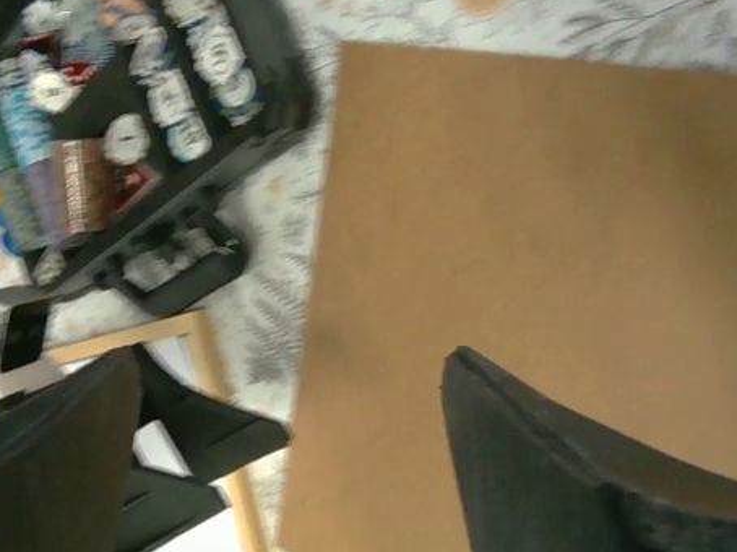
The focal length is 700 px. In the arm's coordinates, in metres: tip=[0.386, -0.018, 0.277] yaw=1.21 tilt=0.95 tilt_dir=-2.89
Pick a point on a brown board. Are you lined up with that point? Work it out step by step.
Brown board: at (684, 236)
Spot straight below the gripper: (626, 246)
Error right in the picture ≈ 0.025 m
Error up in the picture ≈ 0.006 m
Picture right, in the arm's axes = (cos(yaw), sin(yaw)) = (cos(1.21), sin(1.21)) = (0.353, 0.936)
Picture up, in the arm's axes = (-sin(yaw), cos(yaw)) = (-0.936, 0.353)
Move = error right × picture right + error up × picture up = 0.025 × (0.353, 0.936) + 0.006 × (-0.936, 0.353) = (0.003, 0.026) m
New position = tip + move = (0.386, -0.018) + (0.003, 0.026) = (0.389, 0.008) m
Distance to move = √(0.003² + 0.026²) = 0.026 m
Lined up (within 0.02 m)? 0.026 ≥ 0.02, so no
